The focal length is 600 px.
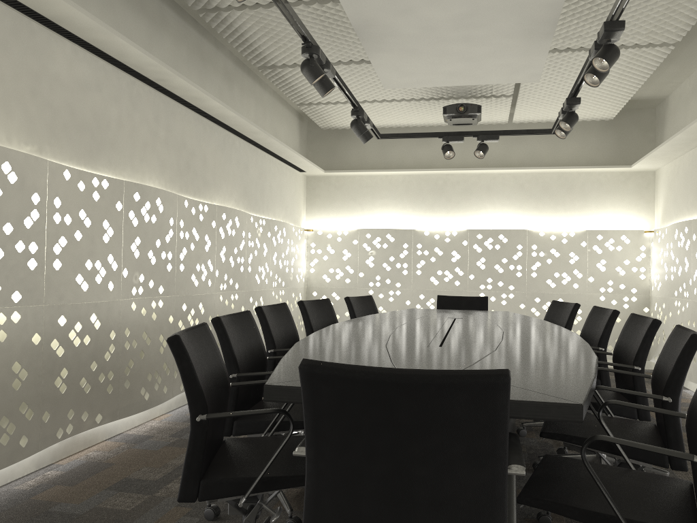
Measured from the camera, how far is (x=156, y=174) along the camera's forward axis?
3740mm

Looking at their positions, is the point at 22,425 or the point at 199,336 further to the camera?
the point at 22,425

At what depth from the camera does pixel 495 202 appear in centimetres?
649

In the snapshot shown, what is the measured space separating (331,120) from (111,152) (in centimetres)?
328

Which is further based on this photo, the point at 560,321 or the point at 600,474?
the point at 560,321

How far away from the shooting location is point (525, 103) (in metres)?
5.46

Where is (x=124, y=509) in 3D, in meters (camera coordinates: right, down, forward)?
(-0.87, 0.96, 2.34)

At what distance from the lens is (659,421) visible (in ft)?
7.44

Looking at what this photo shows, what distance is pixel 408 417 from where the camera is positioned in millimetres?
1162

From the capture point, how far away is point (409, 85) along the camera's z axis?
393cm

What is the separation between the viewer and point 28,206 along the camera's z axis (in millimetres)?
2590

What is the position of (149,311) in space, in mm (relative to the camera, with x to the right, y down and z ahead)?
(-1186, 298, 3597)

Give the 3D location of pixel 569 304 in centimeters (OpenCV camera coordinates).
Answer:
(152, 30, 415)

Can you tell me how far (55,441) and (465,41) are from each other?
283 centimetres

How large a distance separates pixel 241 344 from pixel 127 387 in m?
1.36

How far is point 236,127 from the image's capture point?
4627 mm

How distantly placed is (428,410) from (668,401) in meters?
1.22

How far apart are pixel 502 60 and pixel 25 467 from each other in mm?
3188

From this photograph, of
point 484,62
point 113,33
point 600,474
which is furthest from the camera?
point 484,62

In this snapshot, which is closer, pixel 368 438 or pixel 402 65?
pixel 368 438

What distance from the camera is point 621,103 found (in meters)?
5.42

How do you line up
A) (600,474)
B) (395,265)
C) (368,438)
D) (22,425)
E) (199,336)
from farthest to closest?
(395,265) > (22,425) > (199,336) > (600,474) > (368,438)

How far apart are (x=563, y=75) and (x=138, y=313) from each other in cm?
357
